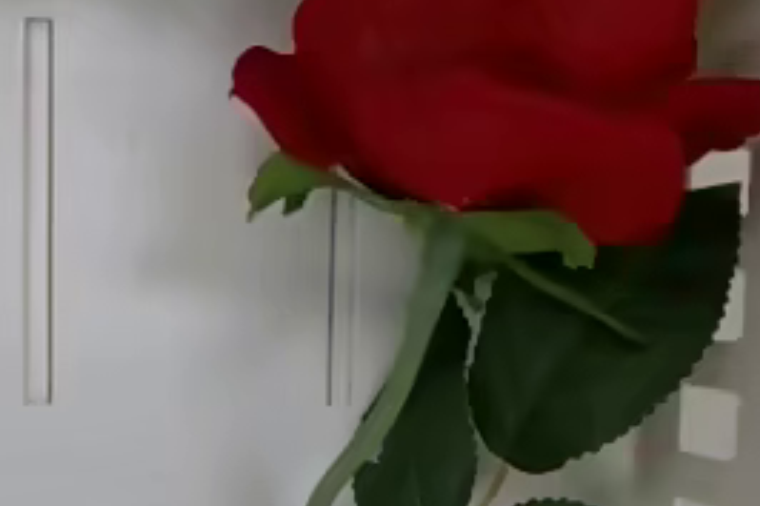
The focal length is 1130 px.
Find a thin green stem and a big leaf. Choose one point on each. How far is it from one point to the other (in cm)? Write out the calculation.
Thin green stem: pixel (441, 264), depth ≈ 23.5 cm
Big leaf: pixel (541, 384), depth ≈ 23.1 cm
Difference across the image ≈ 3.2 cm
Depth difference = 23.5 - 23.1 = 0.4 cm
Distance = sqrt(difference across the image^2 + depth difference^2) = sqrt(3.2^2 + 0.4^2) = 3.2 cm
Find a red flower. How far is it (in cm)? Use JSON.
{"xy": [484, 15], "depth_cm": 19.2}
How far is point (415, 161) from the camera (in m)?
0.20
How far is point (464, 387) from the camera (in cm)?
23.8
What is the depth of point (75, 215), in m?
0.22
